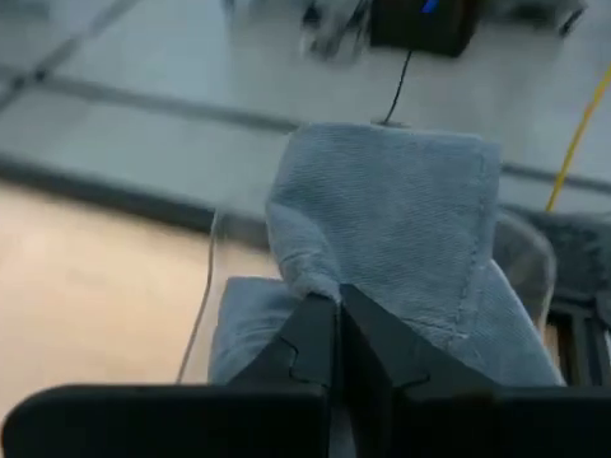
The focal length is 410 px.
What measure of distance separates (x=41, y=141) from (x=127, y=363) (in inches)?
71.25

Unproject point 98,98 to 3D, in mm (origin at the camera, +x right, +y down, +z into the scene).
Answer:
(-981, -618, 1900)

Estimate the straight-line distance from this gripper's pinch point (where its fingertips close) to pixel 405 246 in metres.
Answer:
0.033

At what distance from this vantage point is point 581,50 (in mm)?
2247

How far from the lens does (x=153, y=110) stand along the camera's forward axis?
1851 mm

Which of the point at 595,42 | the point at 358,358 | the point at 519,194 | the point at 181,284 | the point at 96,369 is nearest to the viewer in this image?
the point at 358,358

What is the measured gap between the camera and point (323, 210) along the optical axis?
13.0 cm

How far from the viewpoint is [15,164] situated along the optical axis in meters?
0.366

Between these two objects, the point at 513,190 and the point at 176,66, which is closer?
the point at 513,190

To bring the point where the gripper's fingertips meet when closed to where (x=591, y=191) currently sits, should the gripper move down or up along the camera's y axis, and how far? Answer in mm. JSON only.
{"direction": "up", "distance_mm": 161}

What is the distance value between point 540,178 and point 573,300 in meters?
1.565

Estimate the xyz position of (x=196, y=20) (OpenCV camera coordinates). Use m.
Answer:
(-0.641, -1.222, 2.377)

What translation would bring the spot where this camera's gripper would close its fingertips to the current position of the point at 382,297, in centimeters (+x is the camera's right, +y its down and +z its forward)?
(1.6, 0.1, 1.5)

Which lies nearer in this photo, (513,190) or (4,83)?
(513,190)

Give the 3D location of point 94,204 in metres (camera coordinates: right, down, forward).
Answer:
(-0.185, -0.022, 0.351)

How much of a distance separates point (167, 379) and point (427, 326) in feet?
0.668

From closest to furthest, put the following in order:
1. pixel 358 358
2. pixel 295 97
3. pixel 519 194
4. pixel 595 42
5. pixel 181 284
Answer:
1. pixel 358 358
2. pixel 181 284
3. pixel 519 194
4. pixel 295 97
5. pixel 595 42

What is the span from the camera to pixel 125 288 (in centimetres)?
30.7

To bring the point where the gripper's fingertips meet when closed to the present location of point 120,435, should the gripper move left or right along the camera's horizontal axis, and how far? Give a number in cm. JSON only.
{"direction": "left", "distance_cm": 2.2}

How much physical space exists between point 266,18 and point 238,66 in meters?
0.526

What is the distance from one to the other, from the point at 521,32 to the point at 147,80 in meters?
2.080

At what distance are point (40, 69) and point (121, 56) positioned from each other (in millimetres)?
406

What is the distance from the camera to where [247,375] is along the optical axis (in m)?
0.060

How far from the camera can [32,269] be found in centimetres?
31.6

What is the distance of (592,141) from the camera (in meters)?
1.777

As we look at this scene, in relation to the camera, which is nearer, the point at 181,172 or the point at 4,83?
the point at 181,172

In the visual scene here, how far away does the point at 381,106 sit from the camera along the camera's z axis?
1.896 metres
